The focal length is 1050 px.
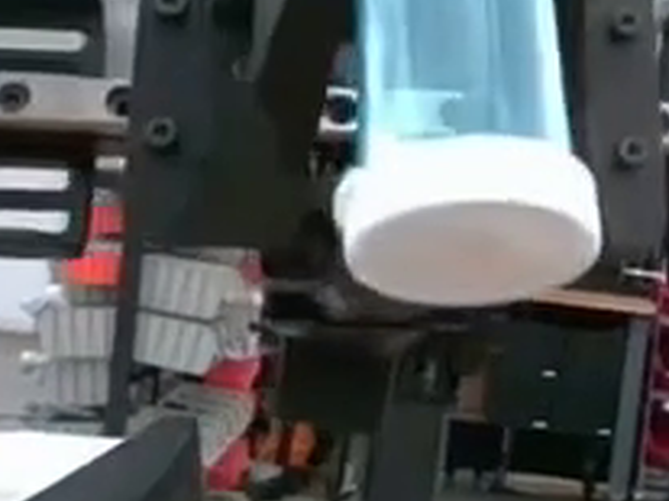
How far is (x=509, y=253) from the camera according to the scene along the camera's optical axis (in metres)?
0.114

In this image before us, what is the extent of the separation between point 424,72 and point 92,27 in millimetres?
117

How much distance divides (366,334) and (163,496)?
19.4 centimetres

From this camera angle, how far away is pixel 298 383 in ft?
0.980

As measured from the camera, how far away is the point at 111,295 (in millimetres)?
2626

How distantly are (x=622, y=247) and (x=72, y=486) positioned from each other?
0.120 metres

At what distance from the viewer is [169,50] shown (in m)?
0.186

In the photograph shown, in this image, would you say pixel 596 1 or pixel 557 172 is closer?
pixel 557 172

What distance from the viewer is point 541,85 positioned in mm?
114

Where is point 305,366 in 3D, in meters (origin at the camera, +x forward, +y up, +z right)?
(0.296, -0.033, -0.008)

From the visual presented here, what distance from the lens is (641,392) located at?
4096 mm

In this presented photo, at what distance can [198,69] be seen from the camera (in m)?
0.185

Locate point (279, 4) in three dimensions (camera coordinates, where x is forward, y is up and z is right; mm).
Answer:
(146, 34, -8)

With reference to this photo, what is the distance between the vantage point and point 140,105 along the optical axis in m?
0.184

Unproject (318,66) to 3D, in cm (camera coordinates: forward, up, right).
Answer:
(15.5, 2.7, -0.2)

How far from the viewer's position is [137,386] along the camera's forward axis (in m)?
2.786

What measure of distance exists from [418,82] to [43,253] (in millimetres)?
110

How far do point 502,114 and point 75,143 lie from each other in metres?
0.113

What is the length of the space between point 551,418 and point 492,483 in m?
0.450
